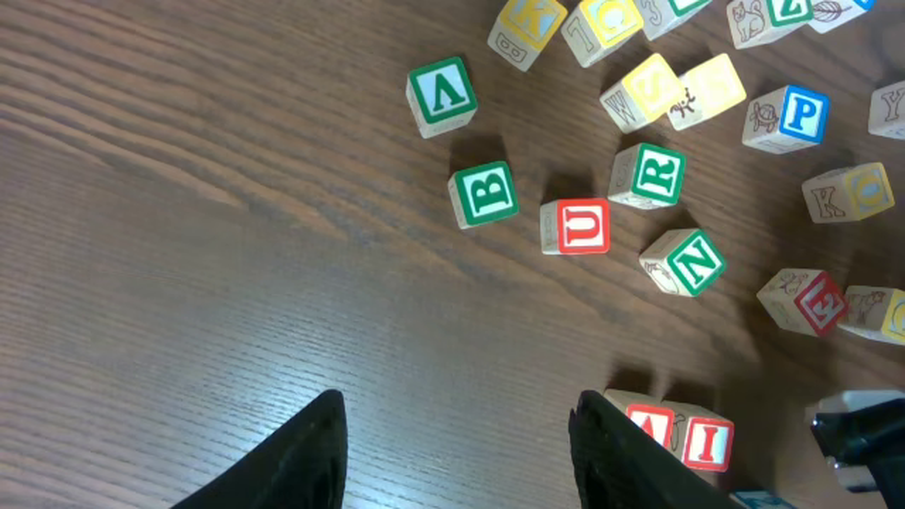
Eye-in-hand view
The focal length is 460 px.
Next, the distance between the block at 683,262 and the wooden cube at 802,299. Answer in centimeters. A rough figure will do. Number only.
8

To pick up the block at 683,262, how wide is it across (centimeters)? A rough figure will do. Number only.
4

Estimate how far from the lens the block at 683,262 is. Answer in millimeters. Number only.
263

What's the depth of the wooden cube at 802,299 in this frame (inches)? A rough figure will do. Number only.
11

